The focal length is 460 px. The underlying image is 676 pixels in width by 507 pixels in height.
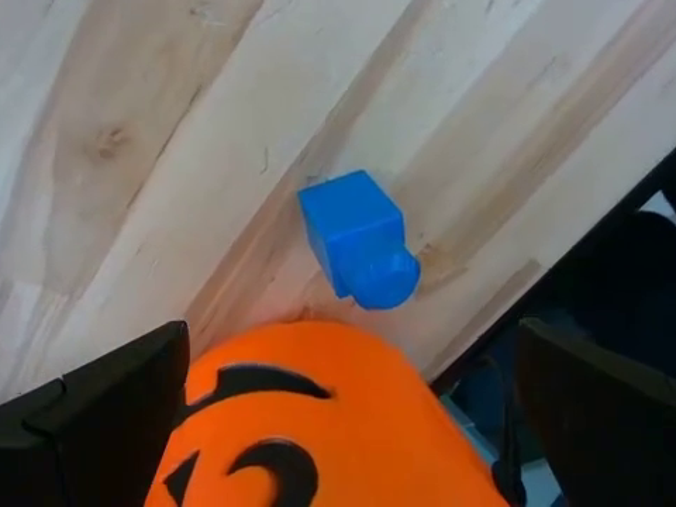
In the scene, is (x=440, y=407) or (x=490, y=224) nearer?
(x=440, y=407)

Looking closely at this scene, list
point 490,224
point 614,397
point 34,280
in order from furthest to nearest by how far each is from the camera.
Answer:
point 490,224, point 34,280, point 614,397

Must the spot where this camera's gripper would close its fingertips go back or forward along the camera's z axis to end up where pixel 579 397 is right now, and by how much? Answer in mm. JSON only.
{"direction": "back", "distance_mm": 27}

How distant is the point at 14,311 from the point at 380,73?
0.582 feet

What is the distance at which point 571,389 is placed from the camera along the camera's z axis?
0.280ft

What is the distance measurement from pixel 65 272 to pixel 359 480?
0.138 metres

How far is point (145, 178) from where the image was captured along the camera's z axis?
168 mm

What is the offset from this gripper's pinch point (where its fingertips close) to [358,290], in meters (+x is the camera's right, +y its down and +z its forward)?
(0.005, -0.007, 0.056)

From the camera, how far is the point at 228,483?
0.483ft

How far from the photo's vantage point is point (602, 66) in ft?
0.705

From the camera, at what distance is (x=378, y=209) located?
0.176 meters

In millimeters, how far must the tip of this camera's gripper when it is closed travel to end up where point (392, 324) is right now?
162

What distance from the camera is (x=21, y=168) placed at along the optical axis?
150 millimetres

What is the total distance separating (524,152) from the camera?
228 millimetres

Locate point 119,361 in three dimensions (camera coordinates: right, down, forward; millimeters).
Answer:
(-40, 20, 80)

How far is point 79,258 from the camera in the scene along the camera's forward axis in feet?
0.578

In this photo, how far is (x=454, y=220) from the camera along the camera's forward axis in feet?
0.780

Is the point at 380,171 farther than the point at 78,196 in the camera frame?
Yes

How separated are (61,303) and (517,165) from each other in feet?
0.722

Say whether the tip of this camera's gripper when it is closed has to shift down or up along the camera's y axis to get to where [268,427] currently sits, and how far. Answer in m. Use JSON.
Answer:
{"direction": "down", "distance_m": 0.042}

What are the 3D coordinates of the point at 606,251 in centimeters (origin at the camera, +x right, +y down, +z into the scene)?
(17.0, -0.1, 30.0)

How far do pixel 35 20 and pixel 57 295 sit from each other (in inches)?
4.13

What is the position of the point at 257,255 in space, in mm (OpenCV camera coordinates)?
(-37, 1, 206)

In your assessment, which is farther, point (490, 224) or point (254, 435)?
point (490, 224)

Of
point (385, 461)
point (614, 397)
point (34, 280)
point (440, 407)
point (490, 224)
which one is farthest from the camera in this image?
point (490, 224)

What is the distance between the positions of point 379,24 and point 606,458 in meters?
0.150

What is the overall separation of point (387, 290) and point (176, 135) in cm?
9.5
